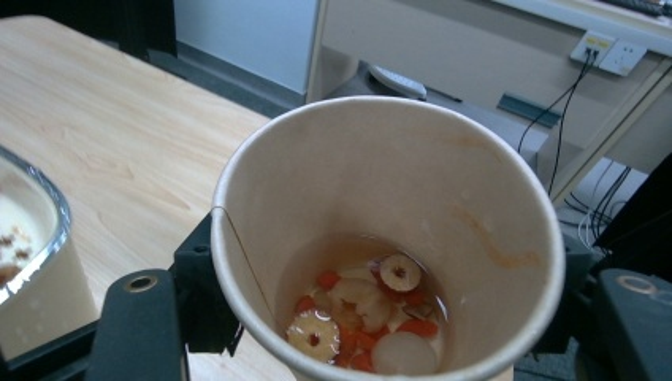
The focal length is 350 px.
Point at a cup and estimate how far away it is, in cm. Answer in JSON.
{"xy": [389, 238], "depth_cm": 14.3}
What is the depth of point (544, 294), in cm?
6.4
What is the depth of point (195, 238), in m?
0.08
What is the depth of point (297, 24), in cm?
144.7
